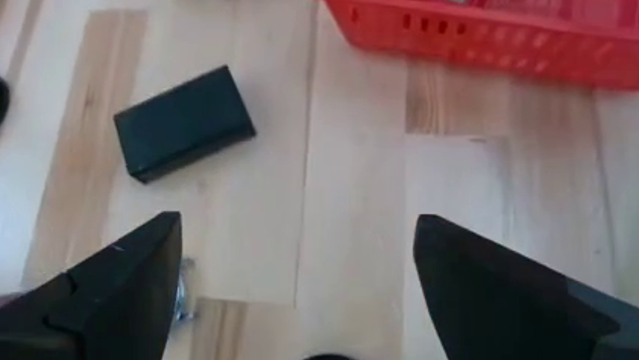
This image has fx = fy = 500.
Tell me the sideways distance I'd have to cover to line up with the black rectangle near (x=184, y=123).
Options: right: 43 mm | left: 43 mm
left: 43 mm

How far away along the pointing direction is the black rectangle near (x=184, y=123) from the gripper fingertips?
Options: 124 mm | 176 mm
124 mm

